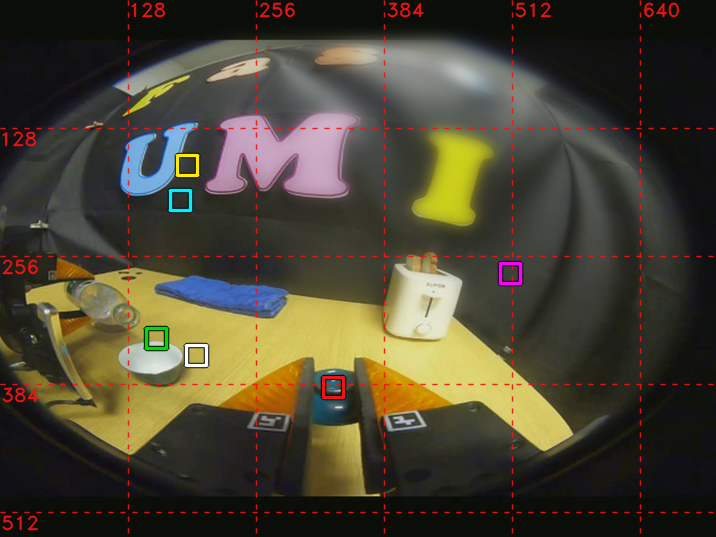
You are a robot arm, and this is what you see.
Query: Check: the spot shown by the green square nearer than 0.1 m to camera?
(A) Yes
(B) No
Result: (B)
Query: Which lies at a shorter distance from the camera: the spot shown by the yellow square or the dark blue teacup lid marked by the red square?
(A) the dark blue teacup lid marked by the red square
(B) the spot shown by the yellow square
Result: (A)
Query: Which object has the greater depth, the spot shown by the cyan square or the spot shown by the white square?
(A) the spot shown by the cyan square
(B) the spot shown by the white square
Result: (A)
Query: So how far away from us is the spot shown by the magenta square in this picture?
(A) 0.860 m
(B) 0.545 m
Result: (B)
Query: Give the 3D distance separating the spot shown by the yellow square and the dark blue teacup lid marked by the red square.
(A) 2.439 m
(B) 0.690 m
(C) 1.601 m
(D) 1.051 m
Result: (B)
